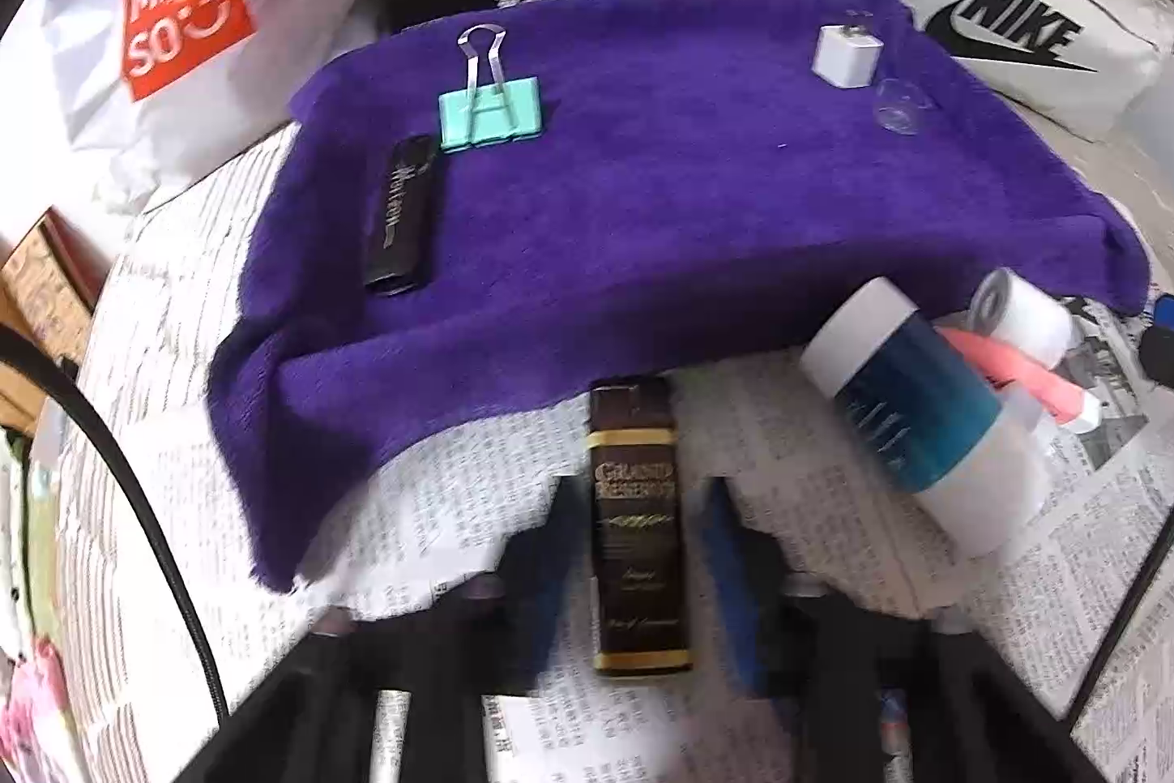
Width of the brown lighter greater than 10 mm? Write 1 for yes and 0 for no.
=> 1
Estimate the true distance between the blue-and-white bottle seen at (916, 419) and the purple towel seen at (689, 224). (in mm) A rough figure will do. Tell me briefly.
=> The distance is about 99 mm.
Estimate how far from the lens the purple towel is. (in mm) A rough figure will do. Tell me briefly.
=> The camera is 166 mm from the purple towel.
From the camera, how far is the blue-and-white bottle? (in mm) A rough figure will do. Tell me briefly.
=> I'd estimate 106 mm.
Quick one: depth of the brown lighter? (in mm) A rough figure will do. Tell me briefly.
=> 122 mm.
